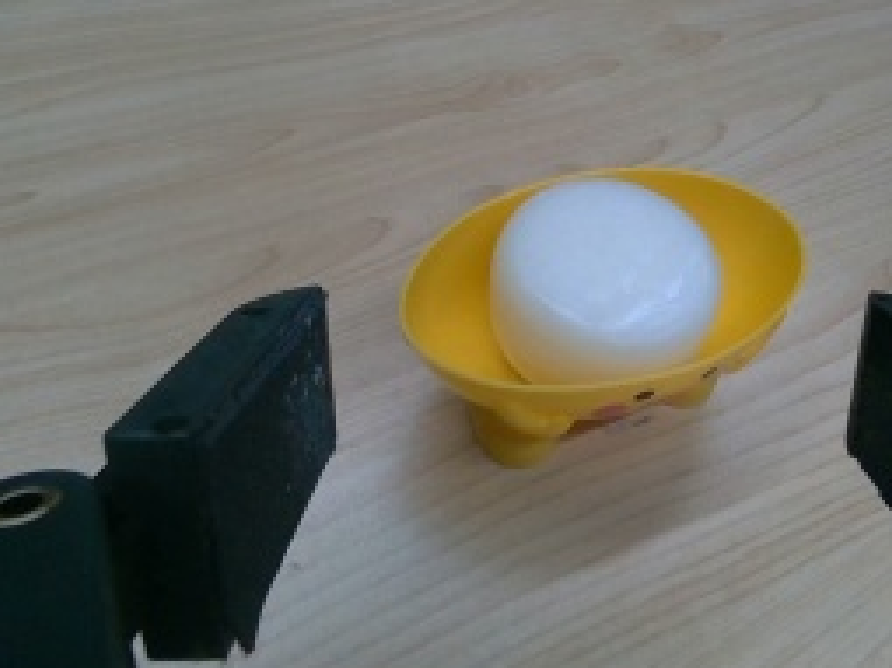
How wide is the white ball, for grasping purposes in m? Answer: About 0.063 meters.
